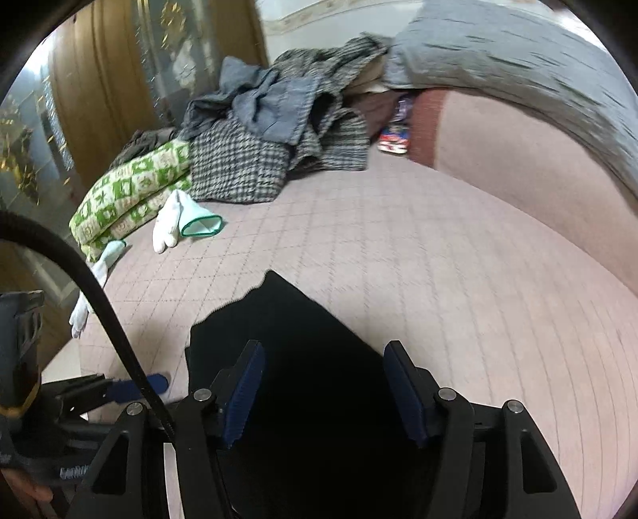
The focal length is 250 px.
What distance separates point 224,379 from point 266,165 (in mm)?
289

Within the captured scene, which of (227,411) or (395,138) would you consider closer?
(227,411)

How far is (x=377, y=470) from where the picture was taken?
0.104m

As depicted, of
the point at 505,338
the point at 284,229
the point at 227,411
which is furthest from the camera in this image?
the point at 284,229

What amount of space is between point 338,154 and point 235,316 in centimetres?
31.1

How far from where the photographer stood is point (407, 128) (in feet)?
1.235

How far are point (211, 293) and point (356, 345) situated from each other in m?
0.129

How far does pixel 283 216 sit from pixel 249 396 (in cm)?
20.6

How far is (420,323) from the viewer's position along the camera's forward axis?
0.561ft

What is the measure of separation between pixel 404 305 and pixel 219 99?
15.11 inches

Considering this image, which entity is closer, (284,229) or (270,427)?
(270,427)

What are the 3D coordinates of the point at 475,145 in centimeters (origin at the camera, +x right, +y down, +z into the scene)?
(24.5, -21.1, 29.1)

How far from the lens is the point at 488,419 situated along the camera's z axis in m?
0.061

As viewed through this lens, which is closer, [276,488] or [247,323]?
[276,488]

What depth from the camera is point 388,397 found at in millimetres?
133

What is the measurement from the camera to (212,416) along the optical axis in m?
0.065

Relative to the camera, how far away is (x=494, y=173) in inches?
11.33

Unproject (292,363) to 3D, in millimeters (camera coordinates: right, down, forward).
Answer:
(-18, 55, 152)

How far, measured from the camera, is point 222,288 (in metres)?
0.201

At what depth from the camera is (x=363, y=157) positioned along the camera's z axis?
14.37 inches

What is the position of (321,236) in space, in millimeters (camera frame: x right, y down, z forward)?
(1, -39, 230)

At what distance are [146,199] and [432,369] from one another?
0.457 meters

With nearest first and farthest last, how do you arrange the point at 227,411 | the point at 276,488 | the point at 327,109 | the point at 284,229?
the point at 227,411 < the point at 276,488 < the point at 284,229 < the point at 327,109
